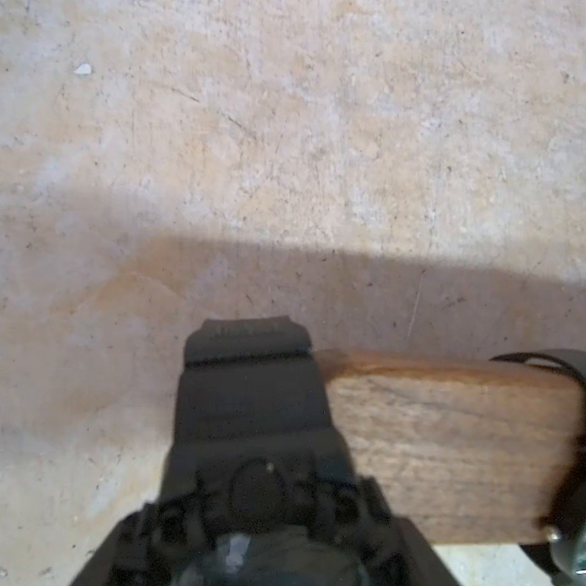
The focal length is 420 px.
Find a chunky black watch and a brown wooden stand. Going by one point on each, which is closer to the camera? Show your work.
Chunky black watch: pixel (253, 570), depth: about 6.9 cm
Brown wooden stand: pixel (465, 435), depth: about 11.5 cm
Comparison: 6.9 < 11.5
Closer: chunky black watch
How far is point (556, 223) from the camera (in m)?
0.24
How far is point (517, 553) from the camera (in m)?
0.20
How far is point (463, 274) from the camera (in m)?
0.22
